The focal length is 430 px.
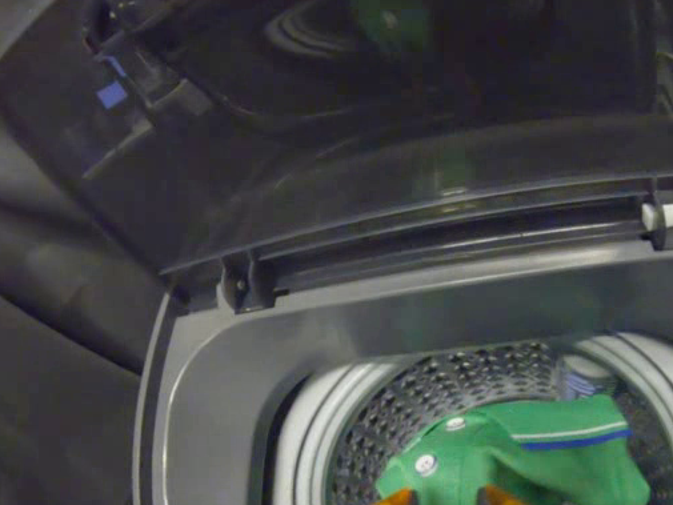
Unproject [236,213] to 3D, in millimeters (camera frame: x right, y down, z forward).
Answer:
(-56, -25, 231)

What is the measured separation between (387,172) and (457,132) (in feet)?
0.128

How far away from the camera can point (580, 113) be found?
6.13 inches

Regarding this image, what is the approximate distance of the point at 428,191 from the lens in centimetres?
20.1

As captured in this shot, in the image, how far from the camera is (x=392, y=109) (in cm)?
17.8

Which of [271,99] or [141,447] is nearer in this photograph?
[271,99]

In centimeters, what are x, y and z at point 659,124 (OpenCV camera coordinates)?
(13.6, -7.5, 14.6)

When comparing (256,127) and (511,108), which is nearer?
(511,108)

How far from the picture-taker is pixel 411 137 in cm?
18.4

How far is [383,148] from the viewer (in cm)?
19.0

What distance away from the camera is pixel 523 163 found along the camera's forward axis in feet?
0.584

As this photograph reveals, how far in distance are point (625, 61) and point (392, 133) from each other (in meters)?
0.110

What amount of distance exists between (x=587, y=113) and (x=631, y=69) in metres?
0.033

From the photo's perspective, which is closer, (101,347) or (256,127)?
(256,127)

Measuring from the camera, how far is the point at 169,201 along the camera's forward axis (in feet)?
0.761

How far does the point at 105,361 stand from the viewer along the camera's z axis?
81.2 cm

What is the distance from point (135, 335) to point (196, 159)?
755 mm

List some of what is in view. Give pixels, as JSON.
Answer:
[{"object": "tinted lid", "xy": [417, 39]}, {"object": "top-loading washing machine", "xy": [219, 399]}, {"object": "green polo shirt", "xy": [524, 465]}]
